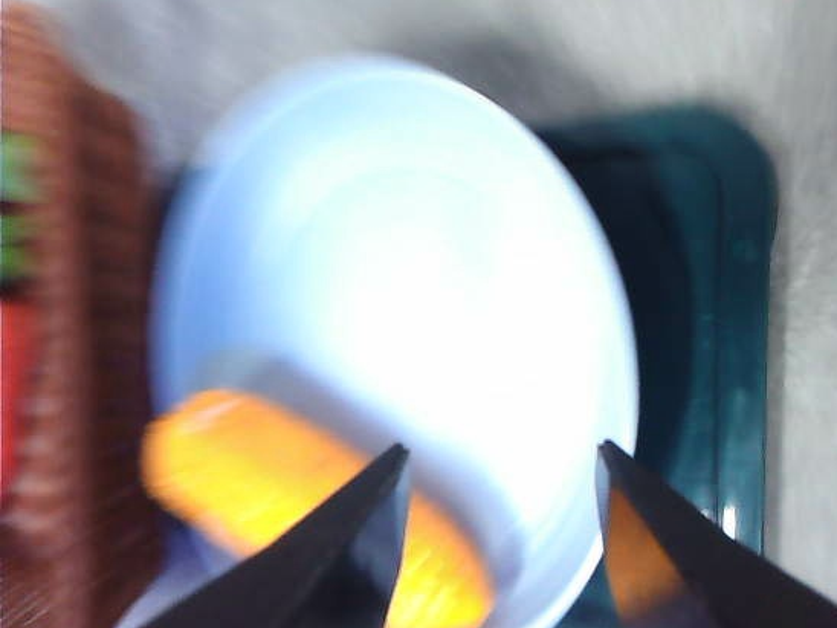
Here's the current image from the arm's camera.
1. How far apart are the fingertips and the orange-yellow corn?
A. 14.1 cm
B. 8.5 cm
A
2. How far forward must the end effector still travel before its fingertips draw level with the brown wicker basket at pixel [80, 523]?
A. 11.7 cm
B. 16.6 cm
A
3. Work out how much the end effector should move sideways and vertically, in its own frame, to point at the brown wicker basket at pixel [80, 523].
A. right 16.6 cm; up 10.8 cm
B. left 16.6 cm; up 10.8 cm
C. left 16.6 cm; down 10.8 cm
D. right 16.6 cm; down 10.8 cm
C
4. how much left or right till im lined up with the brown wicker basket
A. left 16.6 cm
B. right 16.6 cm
A
